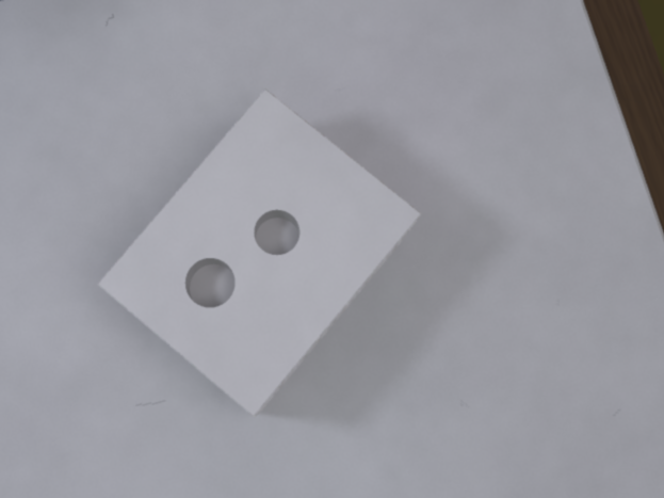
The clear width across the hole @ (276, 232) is 17 mm.
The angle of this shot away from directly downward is 9°.
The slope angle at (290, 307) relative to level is 0°.
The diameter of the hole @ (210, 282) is 19 mm.
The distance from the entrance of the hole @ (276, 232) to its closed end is 17 mm.
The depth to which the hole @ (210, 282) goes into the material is 18 mm.
